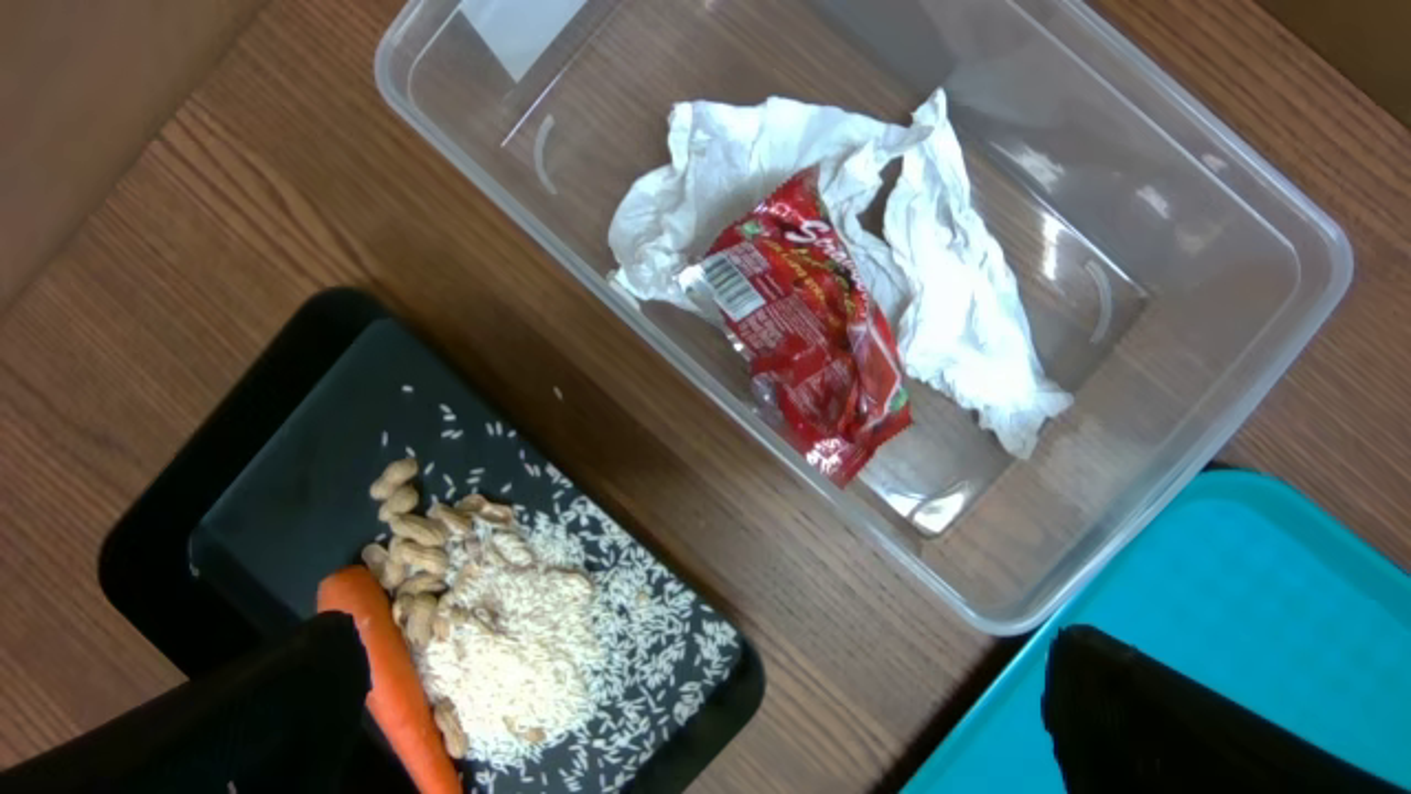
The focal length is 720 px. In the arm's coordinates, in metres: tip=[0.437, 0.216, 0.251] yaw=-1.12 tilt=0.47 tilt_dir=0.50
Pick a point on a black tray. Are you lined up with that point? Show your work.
Black tray: at (272, 453)
Spot straight below the gripper: (720, 477)
Gap right in the picture ≈ -0.226 m
Gap up in the picture ≈ 0.009 m
Picture right, in the arm's axes = (cos(yaw), sin(yaw)) = (cos(-1.12), sin(-1.12)) = (0.436, -0.900)
Picture up, in the arm's axes = (-sin(yaw), cos(yaw)) = (0.900, 0.436)
Move = gap right · picture right + gap up · picture up = -0.226 · (0.436, -0.900) + 0.009 · (0.900, 0.436) = (-0.090, 0.207) m
New position = tip + move = (0.437, 0.216) + (-0.090, 0.207) = (0.347, 0.423) m
Length of the move = √((-0.090)² + 0.207²) = 0.226 m
Lined up (within 0.02 m)? 0.226 ≥ 0.02, so no
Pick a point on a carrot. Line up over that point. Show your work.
Carrot: at (349, 592)
Spot straight below the gripper: (720, 477)
Gap right in the picture ≈ -0.172 m
Gap up in the picture ≈ -0.053 m
Picture right, in the arm's axes = (cos(yaw), sin(yaw)) = (cos(-1.12), sin(-1.12)) = (0.436, -0.900)
Picture up, in the arm's axes = (-sin(yaw), cos(yaw)) = (0.900, 0.436)
Move = gap right · picture right + gap up · picture up = -0.172 · (0.436, -0.900) + (-0.053) · (0.900, 0.436) = (-0.123, 0.132) m
New position = tip + move = (0.437, 0.216) + (-0.123, 0.132) = (0.314, 0.348) m
Length of the move = √((-0.123)² + 0.132²) = 0.180 m
Already lined up (within 0.02 m)? 0.180 ≥ 0.02, so no
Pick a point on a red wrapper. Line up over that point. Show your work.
Red wrapper: at (777, 272)
Spot straight below the gripper: (720, 477)
Gap right in the picture ≈ 0.023 m
Gap up in the picture ≈ 0.089 m
Picture right, in the arm's axes = (cos(yaw), sin(yaw)) = (cos(-1.12), sin(-1.12)) = (0.436, -0.900)
Picture up, in the arm's axes = (-sin(yaw), cos(yaw)) = (0.900, 0.436)
Move = gap right · picture right + gap up · picture up = 0.023 · (0.436, -0.900) + 0.089 · (0.900, 0.436) = (0.090, 0.018) m
New position = tip + move = (0.437, 0.216) + (0.090, 0.018) = (0.527, 0.234) m
Length of the move = √(0.090² + 0.018²) = 0.092 m
Already lined up (within 0.02 m)? 0.092 ≥ 0.02, so no
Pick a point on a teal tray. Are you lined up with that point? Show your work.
Teal tray: at (1246, 592)
Spot straight below the gripper: (720, 477)
Gap right in the picture ≈ 0.247 m
Gap up in the picture ≈ -0.052 m
Picture right, in the arm's axes = (cos(yaw), sin(yaw)) = (cos(-1.12), sin(-1.12)) = (0.436, -0.900)
Picture up, in the arm's axes = (-sin(yaw), cos(yaw)) = (0.900, 0.436)
Move = gap right · picture right + gap up · picture up = 0.247 · (0.436, -0.900) + (-0.052) · (0.900, 0.436) = (0.061, -0.245) m
New position = tip + move = (0.437, 0.216) + (0.061, -0.245) = (0.498, -0.029) m
Length of the move = √(0.061² + (-0.245)²) = 0.252 m
Lined up (within 0.02 m)? 0.252 ≥ 0.02, so no
